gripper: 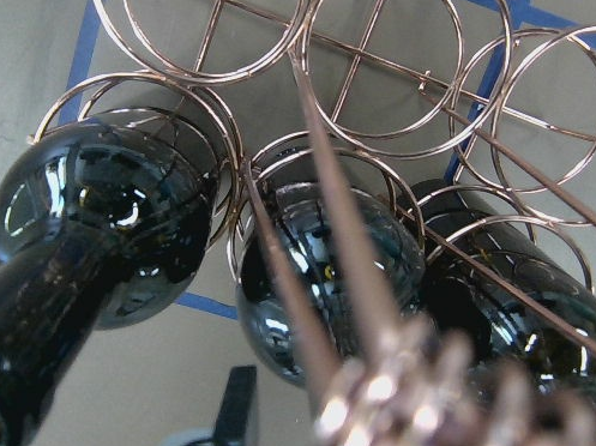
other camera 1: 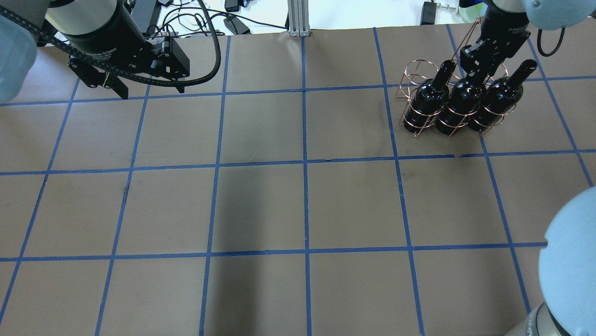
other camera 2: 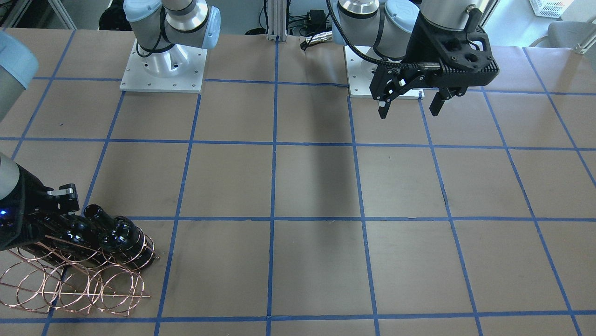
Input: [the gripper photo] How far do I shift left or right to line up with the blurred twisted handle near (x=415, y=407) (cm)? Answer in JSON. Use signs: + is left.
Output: {"left_cm": -1.5}
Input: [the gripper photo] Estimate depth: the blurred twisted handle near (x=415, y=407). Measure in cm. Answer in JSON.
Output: {"answer_cm": 12.4}
